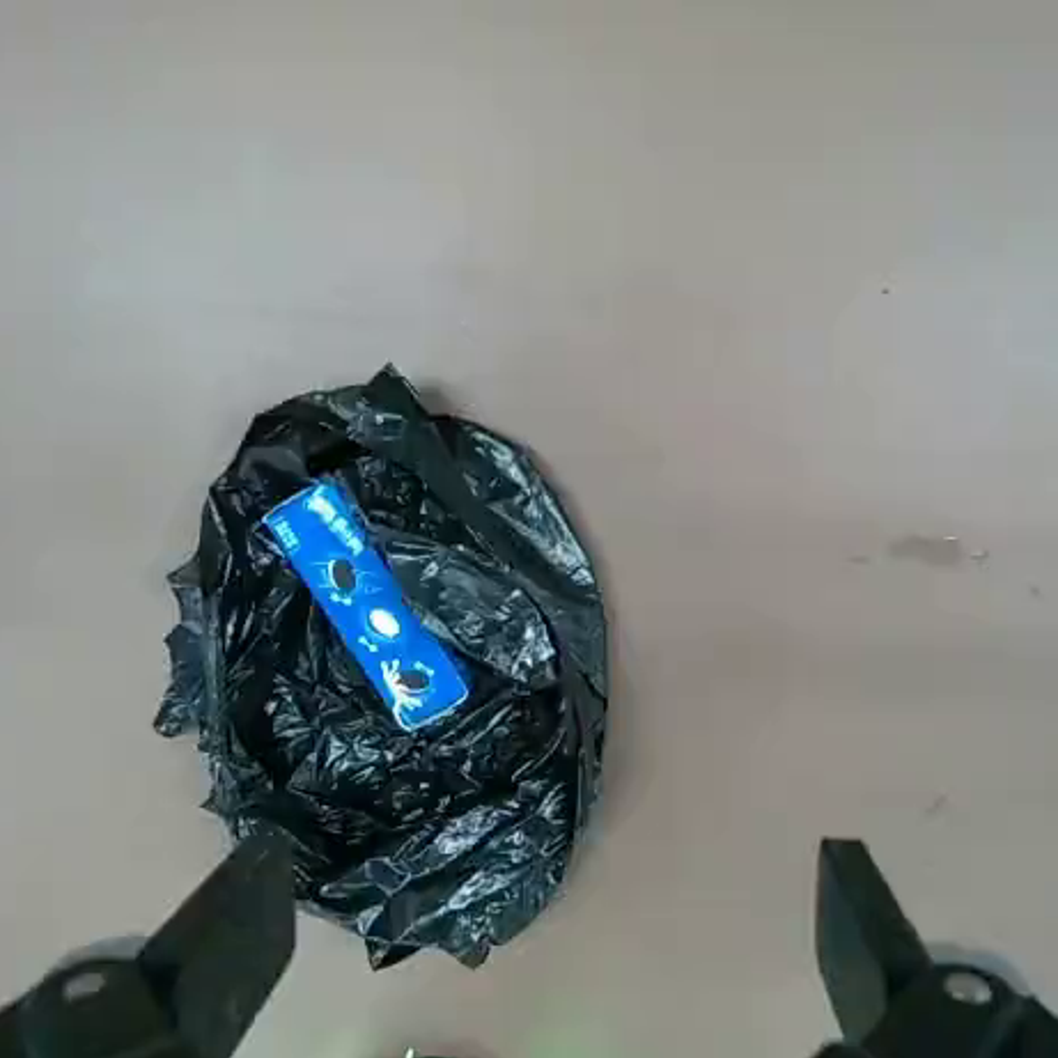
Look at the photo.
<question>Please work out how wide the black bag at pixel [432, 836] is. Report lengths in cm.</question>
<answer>About 34.9 cm across.</answer>
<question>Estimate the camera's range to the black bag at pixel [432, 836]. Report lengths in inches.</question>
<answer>It's roughly 25.2 in from the lens.</answer>
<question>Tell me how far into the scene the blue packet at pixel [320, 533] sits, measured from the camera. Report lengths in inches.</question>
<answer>It's 23.0 in away.</answer>
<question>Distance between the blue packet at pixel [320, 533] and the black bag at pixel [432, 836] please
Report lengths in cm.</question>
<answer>Straight line: 23.3 cm.</answer>
